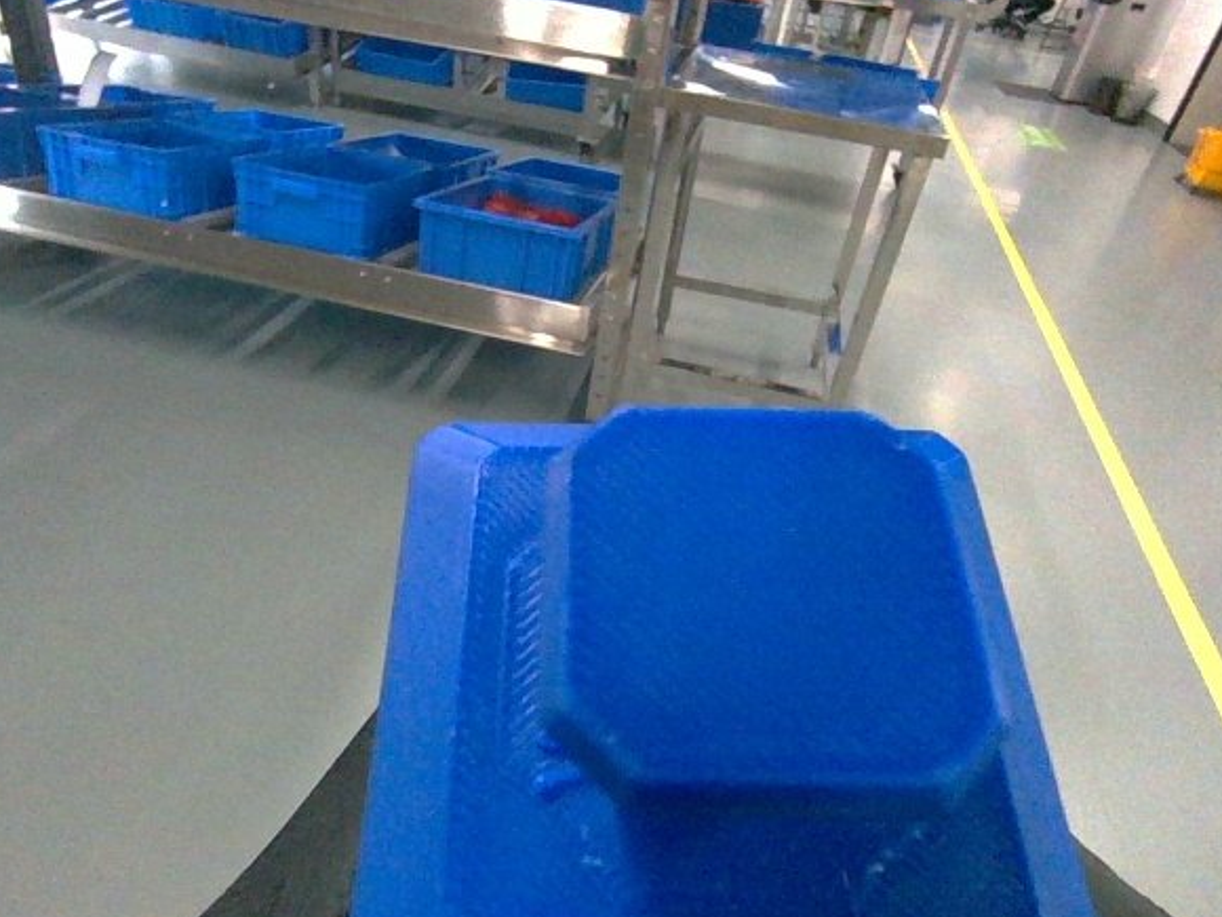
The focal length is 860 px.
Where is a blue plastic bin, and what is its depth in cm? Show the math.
Position in the image: (475, 245)
Opposite edges: (422, 214), (601, 250)
Apparent size = sqrt((601 - 422)^2 + (250 - 214)^2) = 183 px
Real size ≈ 38.6 cm
Distance from the camera = focal length * real size / apparent size = 860 * 38.6 / 183 = 181.4 cm
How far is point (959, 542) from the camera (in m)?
0.06
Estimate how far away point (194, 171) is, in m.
1.89
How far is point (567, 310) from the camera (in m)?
1.76
